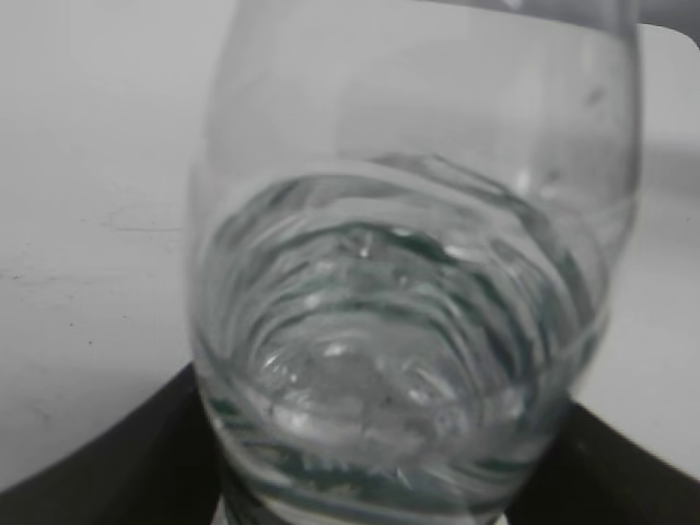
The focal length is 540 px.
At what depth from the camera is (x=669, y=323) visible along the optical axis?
0.718 ft

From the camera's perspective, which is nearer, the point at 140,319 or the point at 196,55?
the point at 140,319

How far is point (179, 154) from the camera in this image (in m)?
0.297

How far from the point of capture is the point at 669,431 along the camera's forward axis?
0.182 metres

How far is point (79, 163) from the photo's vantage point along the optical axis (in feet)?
0.937

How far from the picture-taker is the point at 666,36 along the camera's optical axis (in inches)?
18.55

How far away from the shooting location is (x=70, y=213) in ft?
0.832

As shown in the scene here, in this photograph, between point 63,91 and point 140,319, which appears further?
point 63,91

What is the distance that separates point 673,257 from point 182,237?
22.5 cm

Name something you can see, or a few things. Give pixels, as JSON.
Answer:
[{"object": "bottle", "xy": [404, 305]}]

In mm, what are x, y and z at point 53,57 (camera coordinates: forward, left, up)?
(382, 209, 132)

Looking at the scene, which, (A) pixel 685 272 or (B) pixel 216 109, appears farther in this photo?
(B) pixel 216 109

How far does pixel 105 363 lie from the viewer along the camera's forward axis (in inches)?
7.54

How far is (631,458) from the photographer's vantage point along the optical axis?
0.079 metres

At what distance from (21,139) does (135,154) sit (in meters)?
0.065

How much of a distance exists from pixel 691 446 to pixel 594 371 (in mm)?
37

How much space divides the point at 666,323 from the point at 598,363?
4.0 centimetres

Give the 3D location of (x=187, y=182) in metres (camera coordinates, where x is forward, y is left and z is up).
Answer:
(0.279, 0.084, 0.032)
